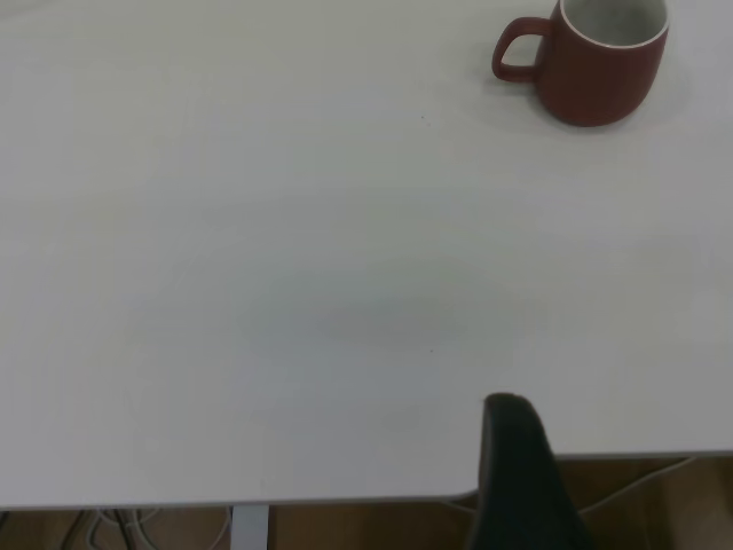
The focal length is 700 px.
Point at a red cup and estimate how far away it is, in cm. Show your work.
Position in the image: (596, 63)
Edges: (491, 63), (660, 63)
Size in the image = 660 - 491 = 169 px
True size ≈ 12.0 cm
Distance from the camera = focal length * true size / size in the image = 700 * 12.0 / 169 = 49.7 cm
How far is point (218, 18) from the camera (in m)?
0.585
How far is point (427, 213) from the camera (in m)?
0.502
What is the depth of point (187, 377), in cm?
45.4
